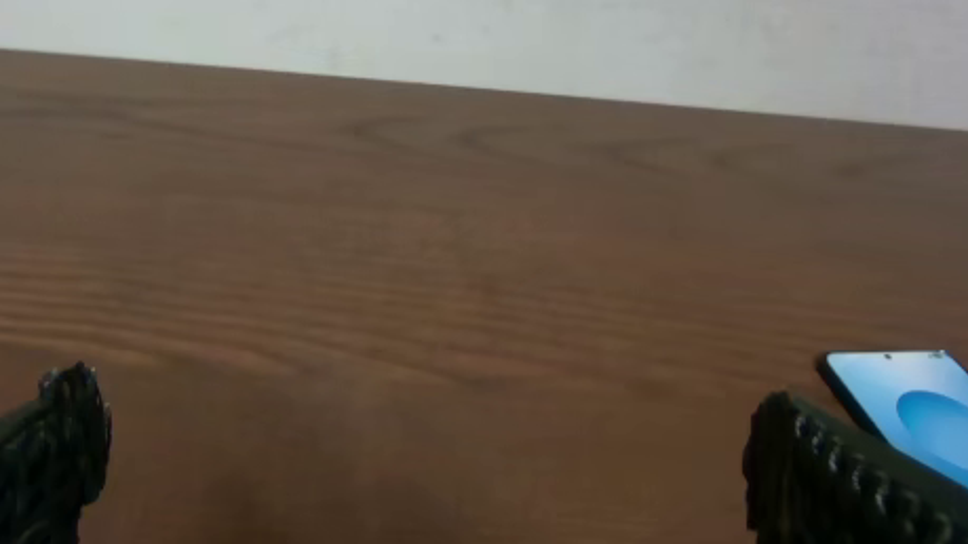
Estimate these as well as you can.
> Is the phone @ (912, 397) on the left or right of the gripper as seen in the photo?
right
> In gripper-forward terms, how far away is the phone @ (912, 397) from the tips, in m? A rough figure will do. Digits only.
0.18
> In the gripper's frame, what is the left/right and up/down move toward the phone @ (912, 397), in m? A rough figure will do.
0.23 to the right / 0.16 down
